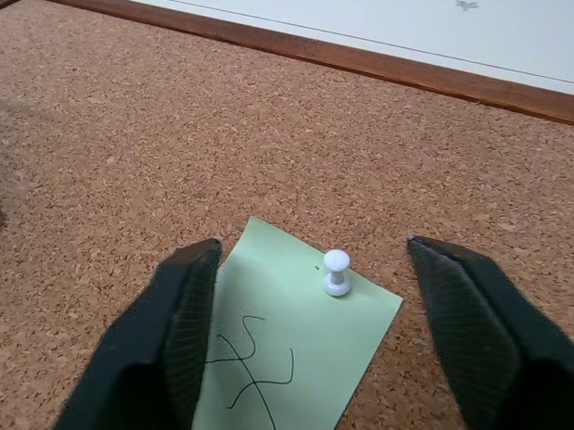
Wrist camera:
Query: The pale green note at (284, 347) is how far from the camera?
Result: 9.4cm
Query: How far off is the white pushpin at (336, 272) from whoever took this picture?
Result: 9.7cm
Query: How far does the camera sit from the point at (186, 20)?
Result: 21.0cm
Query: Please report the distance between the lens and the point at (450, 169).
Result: 13.2cm
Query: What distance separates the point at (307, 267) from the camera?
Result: 10.9cm
